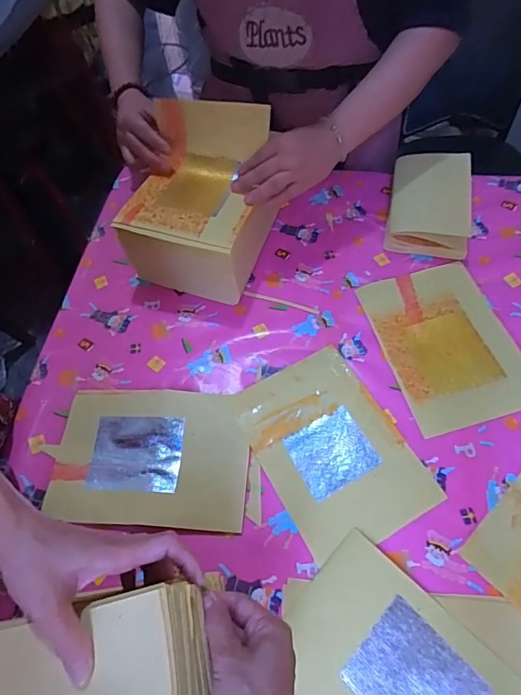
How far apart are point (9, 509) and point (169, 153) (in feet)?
1.606

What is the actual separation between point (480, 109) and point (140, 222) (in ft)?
3.474

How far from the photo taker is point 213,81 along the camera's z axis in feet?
2.504

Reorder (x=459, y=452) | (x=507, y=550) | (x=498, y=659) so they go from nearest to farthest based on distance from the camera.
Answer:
(x=498, y=659)
(x=507, y=550)
(x=459, y=452)

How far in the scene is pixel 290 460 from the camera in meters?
0.526

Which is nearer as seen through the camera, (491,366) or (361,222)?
(491,366)

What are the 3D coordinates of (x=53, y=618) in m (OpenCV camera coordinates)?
(-0.140, 0.183, 0.304)

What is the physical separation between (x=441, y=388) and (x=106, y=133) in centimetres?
160.7

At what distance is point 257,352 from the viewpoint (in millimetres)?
592

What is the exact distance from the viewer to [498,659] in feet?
1.388

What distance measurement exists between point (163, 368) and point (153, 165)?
28.6cm

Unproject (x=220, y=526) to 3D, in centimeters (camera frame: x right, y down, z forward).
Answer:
(-4.4, 19.6, 49.3)

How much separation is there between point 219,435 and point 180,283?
0.767 feet

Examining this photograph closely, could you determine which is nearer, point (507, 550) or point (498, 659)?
point (498, 659)

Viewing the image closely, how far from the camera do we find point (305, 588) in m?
0.459

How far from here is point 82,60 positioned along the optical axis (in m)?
1.579

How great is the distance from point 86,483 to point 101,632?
0.223m

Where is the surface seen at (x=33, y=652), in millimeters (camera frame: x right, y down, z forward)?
(-164, 220, 325)

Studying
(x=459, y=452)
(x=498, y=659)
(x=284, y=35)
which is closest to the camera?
(x=498, y=659)

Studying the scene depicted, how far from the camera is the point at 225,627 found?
13.29 inches

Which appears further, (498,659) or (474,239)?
(474,239)

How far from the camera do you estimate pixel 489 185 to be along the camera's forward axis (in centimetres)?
71.2

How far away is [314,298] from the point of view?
63.4cm
